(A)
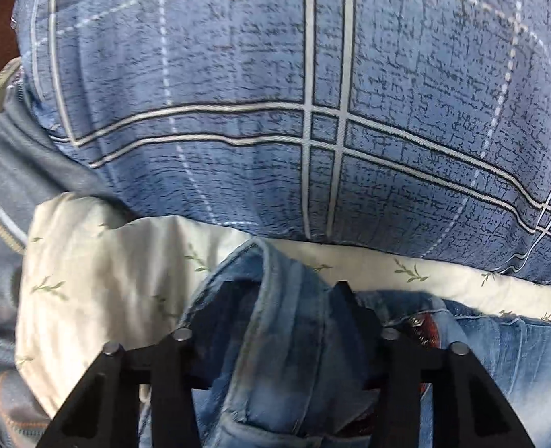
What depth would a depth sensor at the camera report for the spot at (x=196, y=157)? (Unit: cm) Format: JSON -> {"answer_cm": 12.5}
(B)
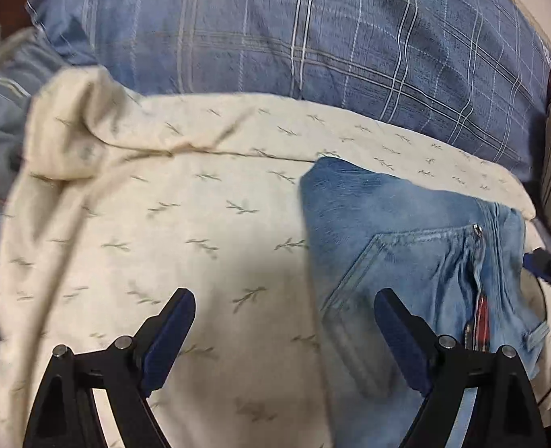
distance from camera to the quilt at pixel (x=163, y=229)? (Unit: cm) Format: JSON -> {"answer_cm": 18.1}
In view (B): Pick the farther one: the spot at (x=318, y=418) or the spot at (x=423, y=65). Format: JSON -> {"answer": "spot at (x=423, y=65)"}
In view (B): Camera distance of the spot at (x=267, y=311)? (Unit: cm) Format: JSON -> {"answer_cm": 15.8}
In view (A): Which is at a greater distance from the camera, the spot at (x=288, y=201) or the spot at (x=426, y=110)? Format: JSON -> {"answer": "spot at (x=288, y=201)"}
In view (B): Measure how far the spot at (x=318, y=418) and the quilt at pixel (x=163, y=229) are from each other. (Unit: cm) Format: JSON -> {"answer_cm": 17.6}
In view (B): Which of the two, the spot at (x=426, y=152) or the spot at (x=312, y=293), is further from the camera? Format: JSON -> {"answer": "spot at (x=426, y=152)"}
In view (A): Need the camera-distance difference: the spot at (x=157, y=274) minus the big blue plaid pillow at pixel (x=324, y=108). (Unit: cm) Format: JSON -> {"answer_cm": 3.3}
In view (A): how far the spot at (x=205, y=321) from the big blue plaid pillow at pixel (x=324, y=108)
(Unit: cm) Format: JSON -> {"answer_cm": 9.6}
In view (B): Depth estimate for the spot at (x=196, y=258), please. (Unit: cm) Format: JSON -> {"answer_cm": 17.2}
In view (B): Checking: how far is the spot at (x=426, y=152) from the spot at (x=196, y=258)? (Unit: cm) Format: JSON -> {"answer_cm": 34.1}
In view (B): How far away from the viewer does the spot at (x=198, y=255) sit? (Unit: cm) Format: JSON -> {"answer_cm": 17.4}
